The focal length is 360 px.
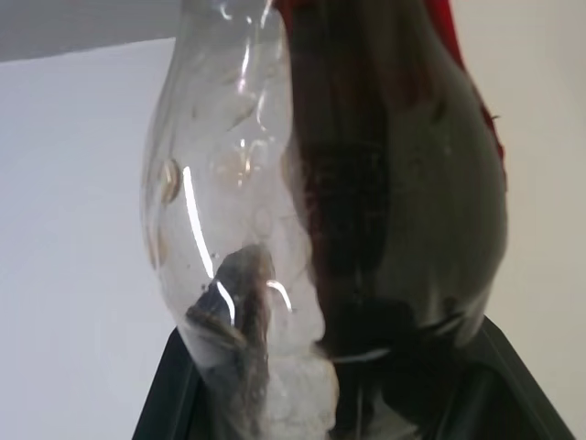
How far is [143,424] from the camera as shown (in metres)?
0.061

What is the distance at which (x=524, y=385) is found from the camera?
0.216 ft

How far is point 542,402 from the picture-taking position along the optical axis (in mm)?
65
